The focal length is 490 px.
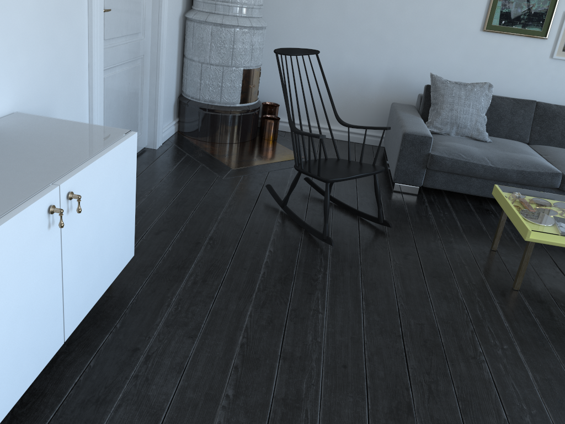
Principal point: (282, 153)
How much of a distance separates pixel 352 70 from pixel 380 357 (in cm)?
308

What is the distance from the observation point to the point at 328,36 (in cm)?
455

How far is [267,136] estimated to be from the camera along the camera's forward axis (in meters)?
4.53

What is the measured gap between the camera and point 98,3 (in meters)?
2.65

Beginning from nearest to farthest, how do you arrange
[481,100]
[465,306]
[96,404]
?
1. [96,404]
2. [465,306]
3. [481,100]

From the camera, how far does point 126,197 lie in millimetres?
2079

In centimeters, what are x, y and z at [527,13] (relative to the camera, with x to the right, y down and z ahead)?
(216, -123, 427)

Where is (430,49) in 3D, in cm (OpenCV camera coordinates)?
(136, -96, 447)

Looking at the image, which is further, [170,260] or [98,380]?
[170,260]

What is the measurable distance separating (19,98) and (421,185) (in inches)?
108

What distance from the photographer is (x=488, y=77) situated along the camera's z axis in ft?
14.7

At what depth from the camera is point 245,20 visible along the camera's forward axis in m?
4.03

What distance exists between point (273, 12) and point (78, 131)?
6703 millimetres

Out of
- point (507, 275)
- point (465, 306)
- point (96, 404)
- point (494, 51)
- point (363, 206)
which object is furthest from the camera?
point (494, 51)

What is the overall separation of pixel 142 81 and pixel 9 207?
6148 millimetres

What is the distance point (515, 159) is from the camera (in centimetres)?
365

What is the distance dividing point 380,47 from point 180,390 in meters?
3.57

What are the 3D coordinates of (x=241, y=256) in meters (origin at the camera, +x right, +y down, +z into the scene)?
(-0.22, 0.55, 2.62)

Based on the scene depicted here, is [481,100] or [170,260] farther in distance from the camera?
[481,100]

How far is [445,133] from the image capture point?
4.00 metres

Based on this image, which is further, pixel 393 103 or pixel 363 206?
pixel 393 103

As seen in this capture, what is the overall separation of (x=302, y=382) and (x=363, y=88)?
3270 mm

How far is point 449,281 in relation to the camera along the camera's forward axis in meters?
2.64
